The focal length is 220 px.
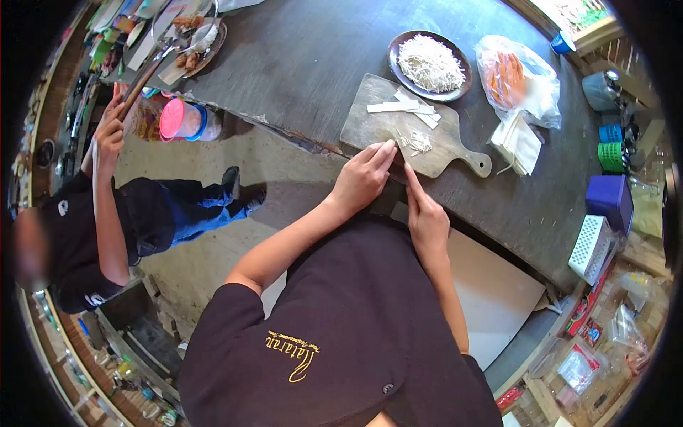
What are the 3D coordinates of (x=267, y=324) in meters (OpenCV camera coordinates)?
(-0.095, 0.129, 0.235)

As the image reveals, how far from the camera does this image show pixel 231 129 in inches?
53.94

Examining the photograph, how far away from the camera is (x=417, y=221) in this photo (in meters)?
0.36

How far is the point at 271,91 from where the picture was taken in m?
0.40

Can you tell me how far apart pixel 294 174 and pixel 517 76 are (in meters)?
1.34

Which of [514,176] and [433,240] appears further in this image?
[514,176]

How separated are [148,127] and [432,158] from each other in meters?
1.89

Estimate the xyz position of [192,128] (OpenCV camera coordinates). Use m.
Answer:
(-1.040, -0.617, 1.133)

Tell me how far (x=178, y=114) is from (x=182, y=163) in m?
0.71

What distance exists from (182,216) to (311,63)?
0.81 meters

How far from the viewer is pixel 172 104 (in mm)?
911

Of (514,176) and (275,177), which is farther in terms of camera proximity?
(275,177)

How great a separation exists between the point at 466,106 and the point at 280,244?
1.569 feet

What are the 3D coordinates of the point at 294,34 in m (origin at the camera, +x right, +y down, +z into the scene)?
(-0.119, -0.440, 0.371)

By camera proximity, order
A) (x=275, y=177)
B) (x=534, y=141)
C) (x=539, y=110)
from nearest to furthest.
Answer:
(x=539, y=110) → (x=534, y=141) → (x=275, y=177)

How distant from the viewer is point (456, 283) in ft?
2.04

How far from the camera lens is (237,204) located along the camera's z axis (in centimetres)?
133.6

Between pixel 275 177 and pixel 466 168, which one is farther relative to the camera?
pixel 275 177

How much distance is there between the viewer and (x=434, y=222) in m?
0.35

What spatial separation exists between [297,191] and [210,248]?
2.939 feet

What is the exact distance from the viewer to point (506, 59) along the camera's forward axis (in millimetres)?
284

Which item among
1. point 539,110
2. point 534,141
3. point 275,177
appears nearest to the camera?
point 539,110

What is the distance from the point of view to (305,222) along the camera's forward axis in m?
0.39
